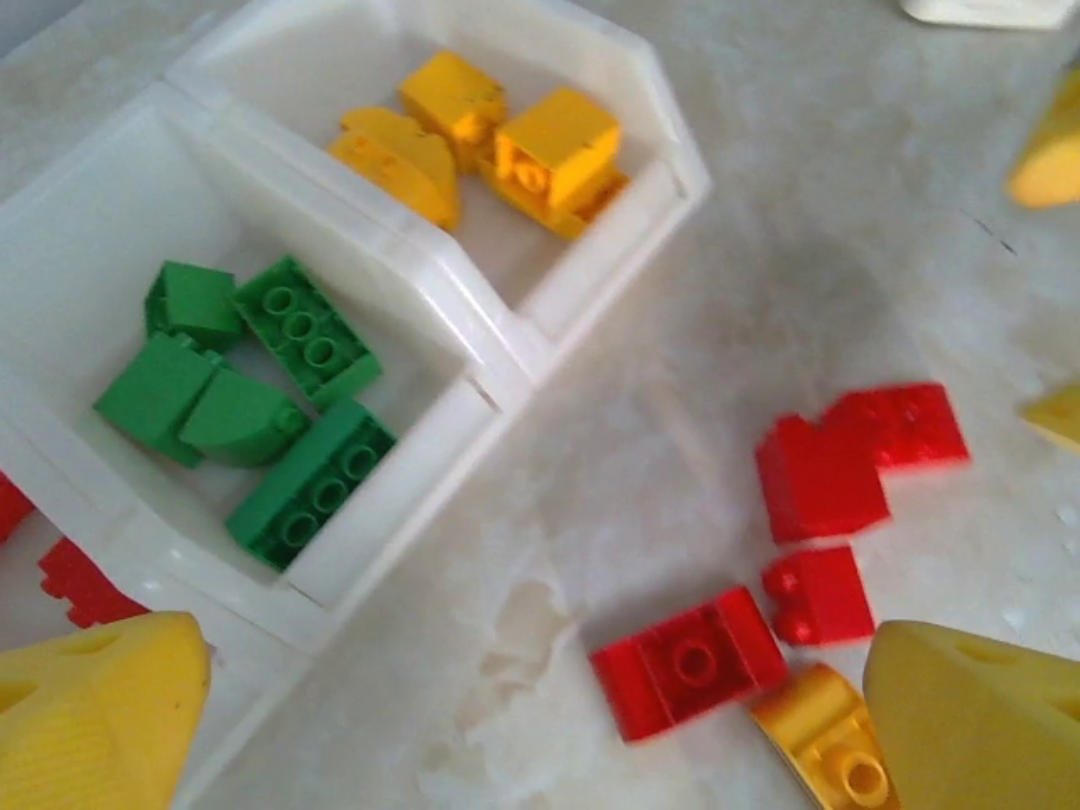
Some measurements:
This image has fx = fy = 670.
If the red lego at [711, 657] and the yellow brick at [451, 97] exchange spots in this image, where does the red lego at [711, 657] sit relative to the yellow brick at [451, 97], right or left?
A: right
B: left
B

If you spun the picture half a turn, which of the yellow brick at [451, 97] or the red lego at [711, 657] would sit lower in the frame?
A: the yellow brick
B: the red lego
A

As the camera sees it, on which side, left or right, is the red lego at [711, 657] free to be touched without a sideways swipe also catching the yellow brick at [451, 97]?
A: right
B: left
A

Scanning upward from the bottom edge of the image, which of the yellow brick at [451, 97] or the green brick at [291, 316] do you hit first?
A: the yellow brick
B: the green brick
B

